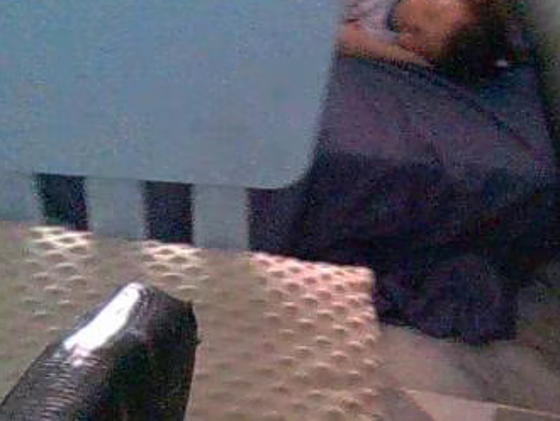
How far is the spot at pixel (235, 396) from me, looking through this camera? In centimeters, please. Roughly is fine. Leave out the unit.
49
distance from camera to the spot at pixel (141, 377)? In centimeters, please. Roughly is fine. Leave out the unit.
8
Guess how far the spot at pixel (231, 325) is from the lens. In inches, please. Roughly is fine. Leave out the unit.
21
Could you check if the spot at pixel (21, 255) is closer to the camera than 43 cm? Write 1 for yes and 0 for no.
0
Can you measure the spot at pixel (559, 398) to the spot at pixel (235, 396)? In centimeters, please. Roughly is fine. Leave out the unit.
66
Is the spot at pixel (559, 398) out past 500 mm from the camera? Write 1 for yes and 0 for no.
1
